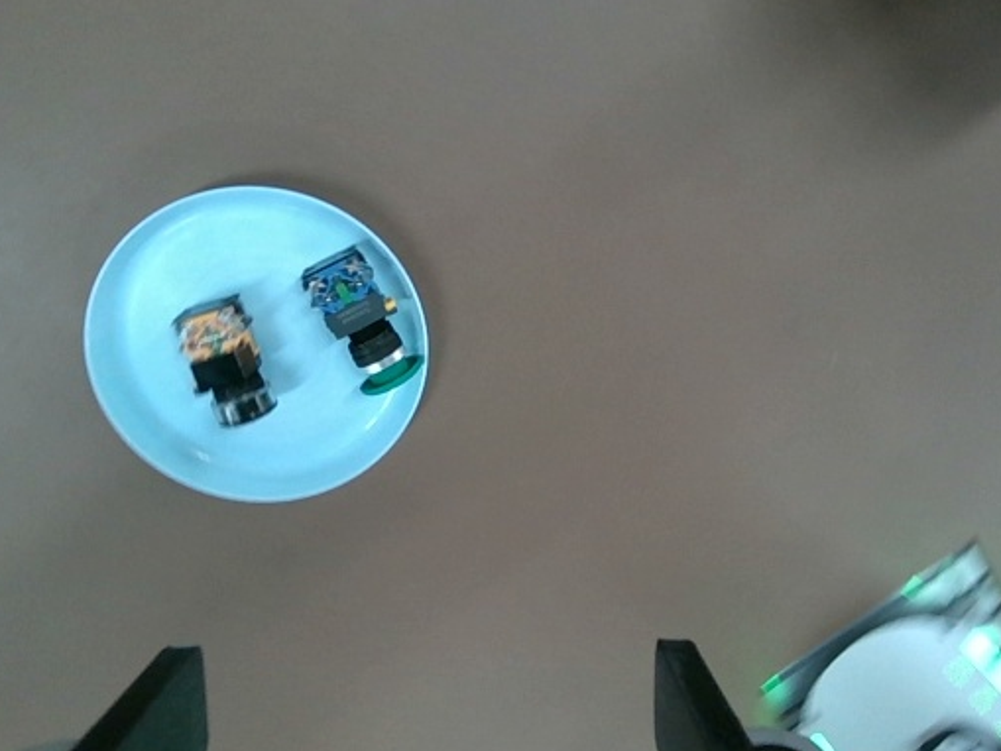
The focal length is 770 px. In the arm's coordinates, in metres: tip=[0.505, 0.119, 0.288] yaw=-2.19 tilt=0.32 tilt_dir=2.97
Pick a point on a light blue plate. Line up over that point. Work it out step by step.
Light blue plate: at (270, 451)
Where the gripper would land: (390, 305)
Error right in the picture ≈ -0.078 m
Error up in the picture ≈ -0.095 m
Picture right, in the arm's axes = (cos(yaw), sin(yaw)) = (cos(-2.19), sin(-2.19)) = (-0.580, -0.814)
Picture up, in the arm's axes = (-sin(yaw), cos(yaw)) = (0.814, -0.580)
Move = error right · picture right + error up · picture up = -0.078 · (-0.580, -0.814) + (-0.095) · (0.814, -0.580) = (-0.032, 0.119) m
New position = tip + move = (0.505, 0.119) + (-0.032, 0.119) = (0.473, 0.238) m
Length of the move = √((-0.032)² + 0.119²) = 0.123 m
Already lined up (within 0.02 m)? 0.123 ≥ 0.02, so no
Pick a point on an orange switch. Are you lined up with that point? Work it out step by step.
Orange switch: at (221, 358)
Where the gripper would land: (390, 305)
Error right in the picture ≈ -0.092 m
Error up in the picture ≈ -0.023 m
Picture right, in the arm's axes = (cos(yaw), sin(yaw)) = (cos(-2.19), sin(-2.19)) = (-0.580, -0.814)
Picture up, in the arm's axes = (-sin(yaw), cos(yaw)) = (0.814, -0.580)
Move = error right · picture right + error up · picture up = -0.092 · (-0.580, -0.814) + (-0.023) · (0.814, -0.580) = (0.035, 0.088) m
New position = tip + move = (0.505, 0.119) + (0.035, 0.088) = (0.540, 0.207) m
Length of the move = √(0.035² + 0.088²) = 0.095 m
Lined up (within 0.02 m)? 0.095 ≥ 0.02, so no
